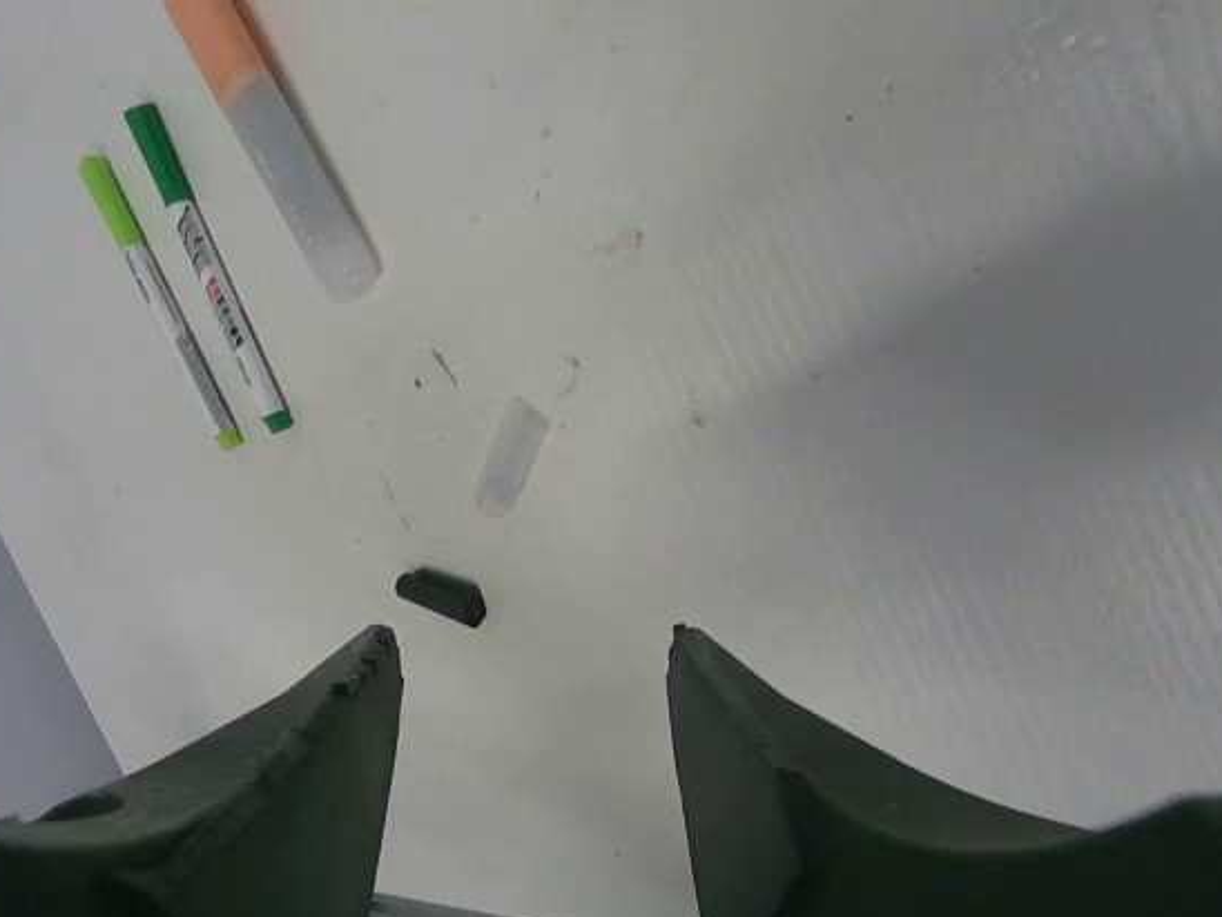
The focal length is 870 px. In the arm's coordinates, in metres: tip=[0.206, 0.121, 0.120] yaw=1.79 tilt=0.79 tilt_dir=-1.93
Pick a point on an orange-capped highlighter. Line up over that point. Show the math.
Orange-capped highlighter: pixel (219, 43)
Going straight down, the gripper lands at: (803, 467)
Gap right in the image ≈ -0.211 m
Gap up in the image ≈ 0.097 m
Image right, in the arm's axes = (cos(yaw), sin(yaw)) = (cos(1.79), sin(1.79)) = (-0.217, 0.976)
Image up, in the arm's axes = (-sin(yaw), cos(yaw)) = (-0.976, -0.217)
Move = gap right × image right + gap up × image up = -0.211 × (-0.217, 0.976) + 0.097 × (-0.976, -0.217) = (-0.049, -0.227) m
New position = tip + move = (0.206, 0.121) + (-0.049, -0.227) = (0.157, -0.106) m
Distance to move = √((-0.049)² + (-0.227)²) = 0.232 m
Already lined up (within 0.02 m)? 0.232 ≥ 0.02, so no
